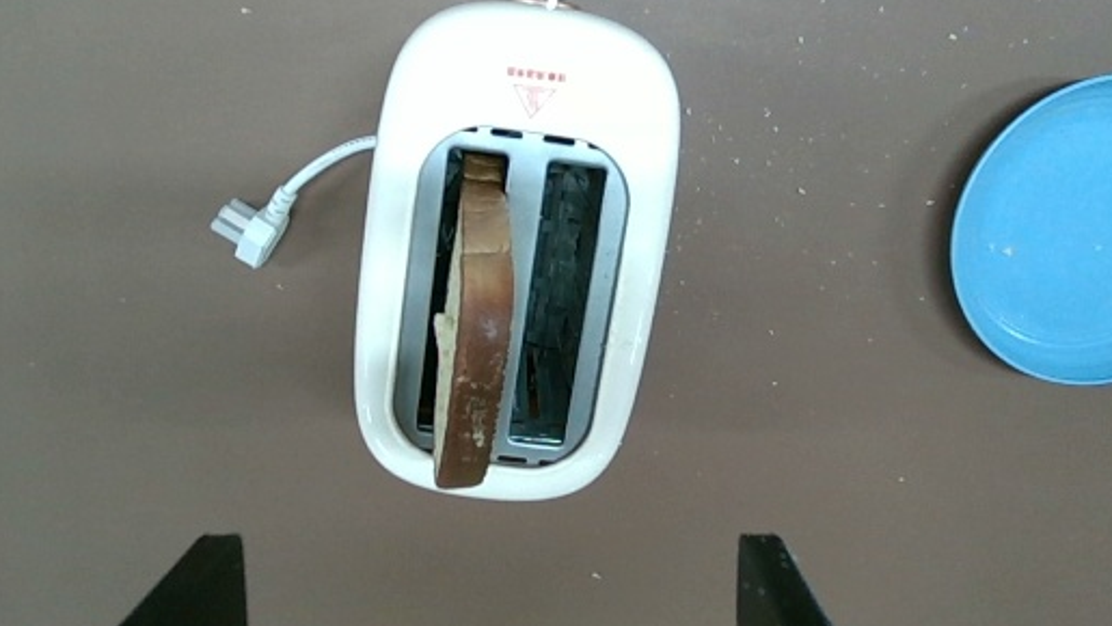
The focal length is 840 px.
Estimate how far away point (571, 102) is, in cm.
34.0
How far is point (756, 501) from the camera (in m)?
0.570
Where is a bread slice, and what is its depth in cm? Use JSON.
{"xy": [469, 329], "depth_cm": 28.4}
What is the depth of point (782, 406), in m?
0.555
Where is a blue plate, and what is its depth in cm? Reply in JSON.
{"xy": [1093, 210], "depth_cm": 52.7}
